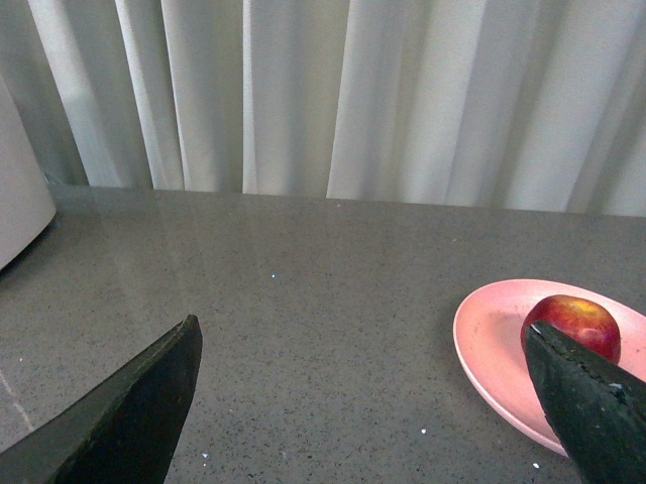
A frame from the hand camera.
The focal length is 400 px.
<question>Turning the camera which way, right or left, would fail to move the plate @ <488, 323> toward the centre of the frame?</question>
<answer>Left</answer>
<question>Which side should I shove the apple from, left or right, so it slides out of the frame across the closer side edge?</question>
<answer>Left</answer>
